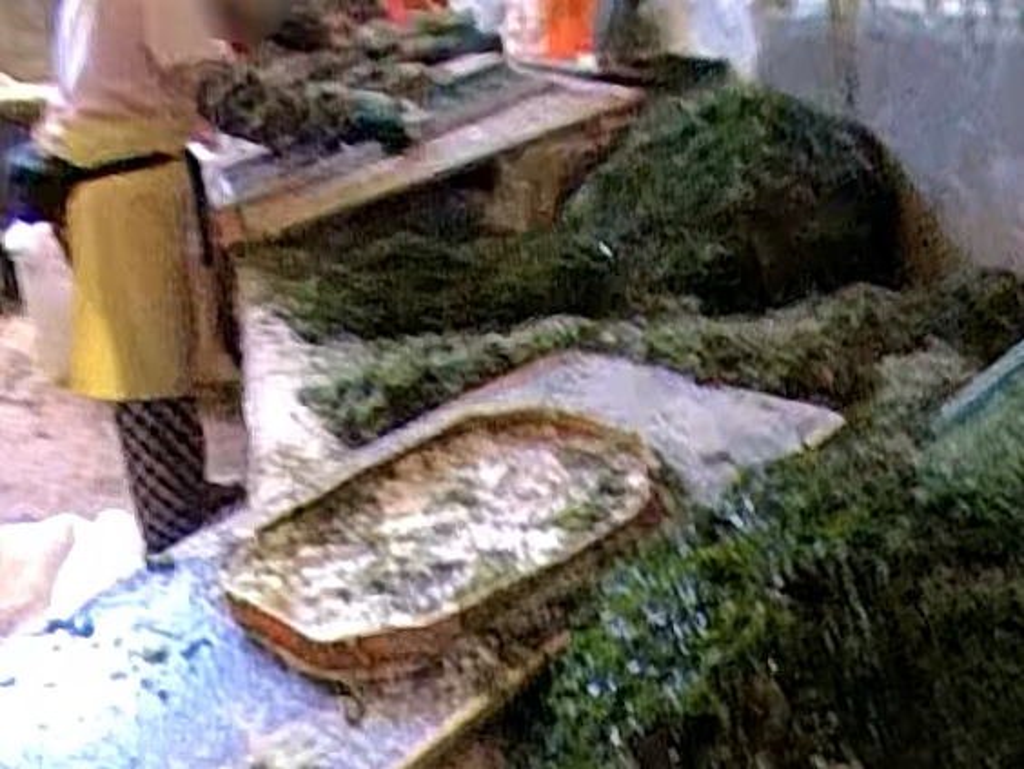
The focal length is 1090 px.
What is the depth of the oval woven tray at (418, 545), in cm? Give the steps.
Opposite edges: (252, 633), (639, 437)
Actual size ~ 35.3 cm
Apparent size = sqrt((639 - 252)**2 + (633 - 437)**2) = 434 px
Distance from the camera = focal length * actual size / apparent size = 1090 * 35.3 / 434 = 88.7 cm
